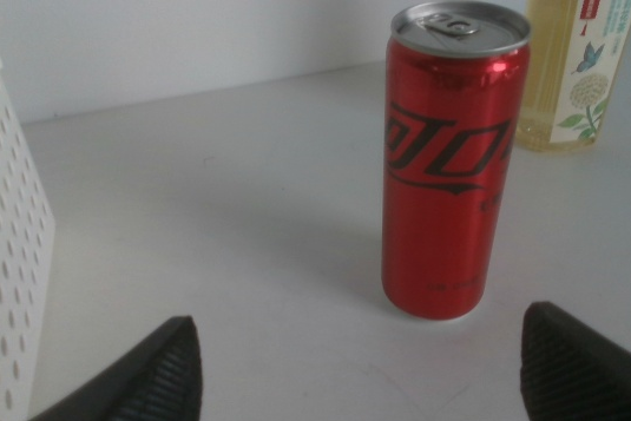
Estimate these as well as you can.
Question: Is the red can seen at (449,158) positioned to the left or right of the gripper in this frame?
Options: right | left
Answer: right

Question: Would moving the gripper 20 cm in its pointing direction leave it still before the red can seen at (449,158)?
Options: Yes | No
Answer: No

